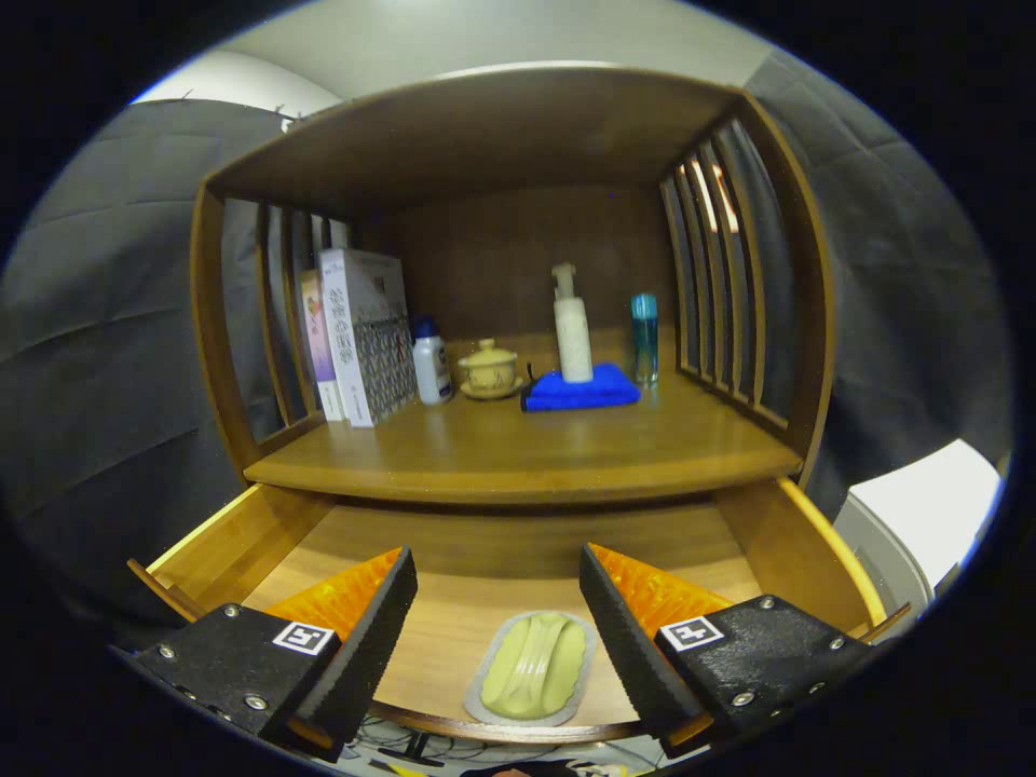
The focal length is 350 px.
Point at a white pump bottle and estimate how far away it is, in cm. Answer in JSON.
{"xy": [571, 330], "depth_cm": 45.3}
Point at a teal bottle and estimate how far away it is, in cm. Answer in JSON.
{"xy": [644, 337], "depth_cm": 42.9}
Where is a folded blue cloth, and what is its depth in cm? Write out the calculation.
Position in the image: (581, 391)
Edges: (523, 394), (632, 382)
Size in the image = √((632 - 523)² + (394 - 382)²) = 110 px
True size ≈ 13.3 cm
Distance = focal length × true size / size in the image = 350 × 13.3 / 110 = 42.3 cm
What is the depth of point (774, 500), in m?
0.21
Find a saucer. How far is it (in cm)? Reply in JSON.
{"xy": [492, 393], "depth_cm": 45.9}
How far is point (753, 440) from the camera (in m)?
0.24
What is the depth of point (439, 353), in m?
0.46
